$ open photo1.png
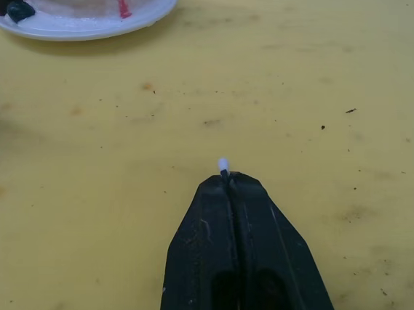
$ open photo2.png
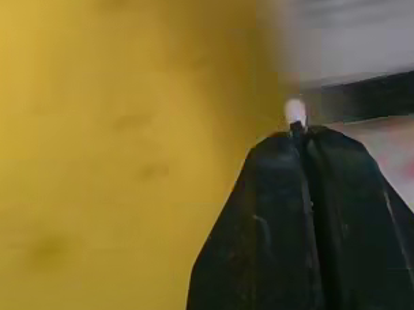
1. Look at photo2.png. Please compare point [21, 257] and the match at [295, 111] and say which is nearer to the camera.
match at [295, 111]
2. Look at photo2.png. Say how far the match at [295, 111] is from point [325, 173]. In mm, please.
29
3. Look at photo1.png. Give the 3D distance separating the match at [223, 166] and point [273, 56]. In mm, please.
94
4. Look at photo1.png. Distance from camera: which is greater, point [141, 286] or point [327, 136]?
point [327, 136]
